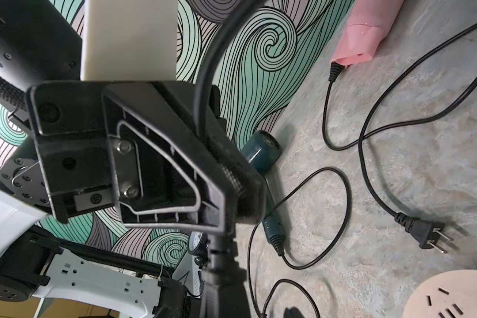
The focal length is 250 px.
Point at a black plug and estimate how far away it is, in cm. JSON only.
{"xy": [426, 230], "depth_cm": 23.7}
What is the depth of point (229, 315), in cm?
8.3
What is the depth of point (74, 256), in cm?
42.8
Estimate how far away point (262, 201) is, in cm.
8.2
